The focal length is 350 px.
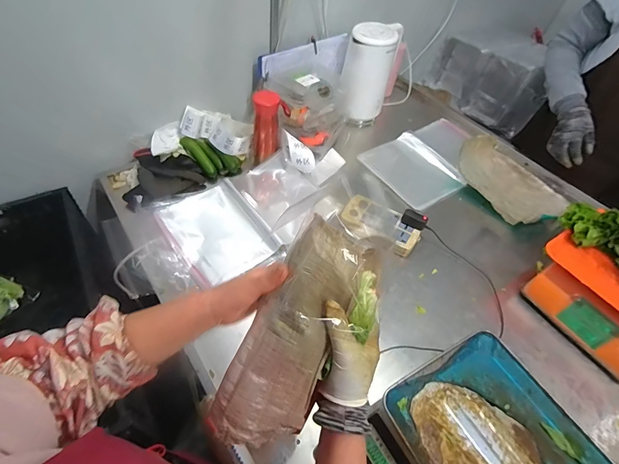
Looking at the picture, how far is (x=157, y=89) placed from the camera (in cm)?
112.1

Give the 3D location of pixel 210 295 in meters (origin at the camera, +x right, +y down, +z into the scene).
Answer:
(-0.117, 0.075, 0.403)

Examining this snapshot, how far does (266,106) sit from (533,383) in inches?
29.19

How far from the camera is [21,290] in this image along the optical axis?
79.6 cm

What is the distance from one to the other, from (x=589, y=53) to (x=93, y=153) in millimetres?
1435

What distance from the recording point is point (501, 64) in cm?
122.5

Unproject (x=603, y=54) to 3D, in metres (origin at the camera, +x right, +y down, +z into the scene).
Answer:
(0.717, -0.437, 0.912)

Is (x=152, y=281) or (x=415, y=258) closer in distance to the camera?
(x=152, y=281)

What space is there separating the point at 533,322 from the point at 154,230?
0.831 metres

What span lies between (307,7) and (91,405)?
3.154 feet

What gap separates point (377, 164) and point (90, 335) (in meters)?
0.859

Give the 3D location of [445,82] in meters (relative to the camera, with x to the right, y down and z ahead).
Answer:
(0.535, -0.594, 1.432)

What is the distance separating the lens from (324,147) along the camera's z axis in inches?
38.40

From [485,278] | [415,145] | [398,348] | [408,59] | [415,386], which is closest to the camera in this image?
[415,386]

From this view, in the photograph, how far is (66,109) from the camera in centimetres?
92.1

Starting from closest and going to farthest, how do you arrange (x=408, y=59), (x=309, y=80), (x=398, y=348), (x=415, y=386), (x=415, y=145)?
(x=415, y=386), (x=398, y=348), (x=309, y=80), (x=415, y=145), (x=408, y=59)

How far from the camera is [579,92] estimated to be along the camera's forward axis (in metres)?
0.927

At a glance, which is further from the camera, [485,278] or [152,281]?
[485,278]

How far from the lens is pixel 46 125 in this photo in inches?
35.68

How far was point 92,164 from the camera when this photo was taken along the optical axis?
3.660ft

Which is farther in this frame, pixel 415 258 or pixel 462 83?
pixel 462 83

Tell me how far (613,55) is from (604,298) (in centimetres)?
60.4

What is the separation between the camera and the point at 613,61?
882 millimetres
